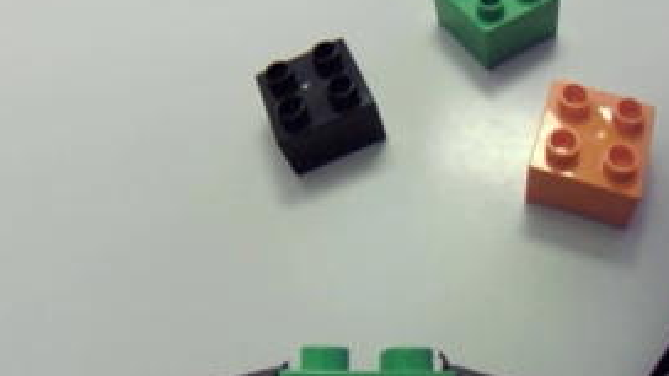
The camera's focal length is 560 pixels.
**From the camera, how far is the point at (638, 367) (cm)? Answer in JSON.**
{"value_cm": 12.4}

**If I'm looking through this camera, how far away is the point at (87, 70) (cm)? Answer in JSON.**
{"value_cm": 23.9}

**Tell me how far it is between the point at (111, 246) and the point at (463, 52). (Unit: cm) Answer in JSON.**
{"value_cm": 14.0}

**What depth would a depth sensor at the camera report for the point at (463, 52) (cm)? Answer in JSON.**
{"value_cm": 18.7}

